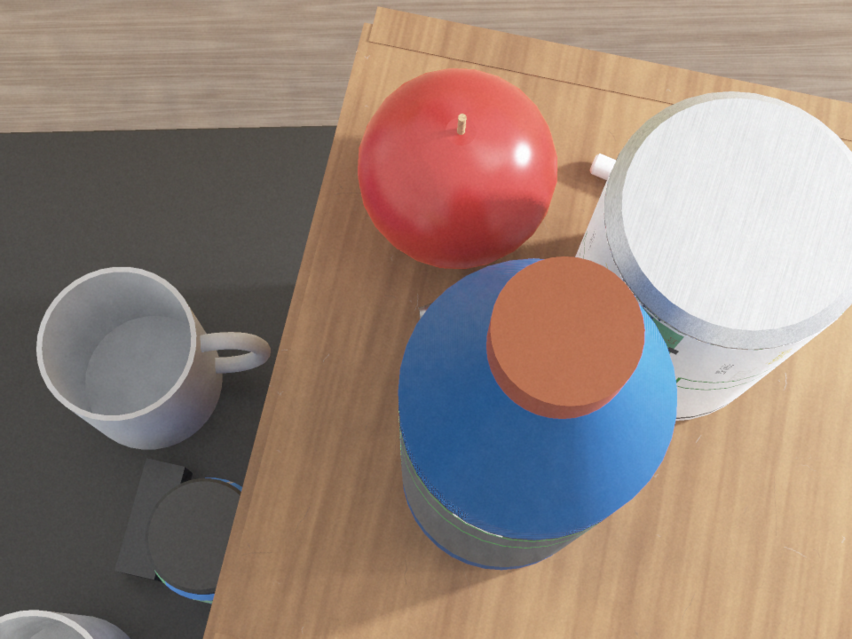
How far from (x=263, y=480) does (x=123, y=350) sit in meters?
0.390

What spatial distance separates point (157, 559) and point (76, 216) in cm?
27.3

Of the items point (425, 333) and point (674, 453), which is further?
point (674, 453)

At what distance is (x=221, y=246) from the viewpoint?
31.42 inches

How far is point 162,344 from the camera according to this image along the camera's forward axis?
0.776 meters

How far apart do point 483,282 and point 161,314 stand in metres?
0.526

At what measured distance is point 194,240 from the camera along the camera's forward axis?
0.799 metres

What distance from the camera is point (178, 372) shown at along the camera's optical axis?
77.1 centimetres

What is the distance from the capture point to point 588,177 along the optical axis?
44.3cm

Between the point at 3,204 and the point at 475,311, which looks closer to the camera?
the point at 475,311

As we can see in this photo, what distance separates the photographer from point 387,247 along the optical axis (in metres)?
0.435

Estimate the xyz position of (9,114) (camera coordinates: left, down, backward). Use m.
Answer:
(0.356, -0.176, -1.032)

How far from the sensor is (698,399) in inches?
14.94

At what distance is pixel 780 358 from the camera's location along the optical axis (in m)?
0.341

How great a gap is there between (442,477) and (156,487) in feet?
1.586

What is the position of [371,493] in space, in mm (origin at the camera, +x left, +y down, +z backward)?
(19, 59, -411)

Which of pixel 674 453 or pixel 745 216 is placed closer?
pixel 745 216
